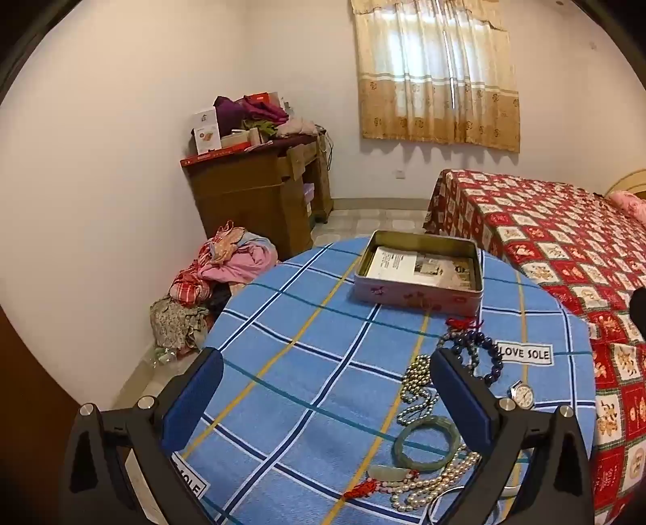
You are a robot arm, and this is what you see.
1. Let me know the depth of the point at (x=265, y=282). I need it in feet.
1.5 ft
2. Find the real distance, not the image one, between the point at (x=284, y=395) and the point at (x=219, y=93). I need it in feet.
6.4 ft
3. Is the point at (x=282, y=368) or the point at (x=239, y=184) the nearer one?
The point at (x=282, y=368)
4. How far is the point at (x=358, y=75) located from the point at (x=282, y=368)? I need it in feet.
7.4 ft
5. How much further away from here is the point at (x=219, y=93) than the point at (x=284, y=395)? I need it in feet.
3.4 ft
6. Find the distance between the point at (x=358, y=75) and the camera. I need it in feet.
5.2 ft
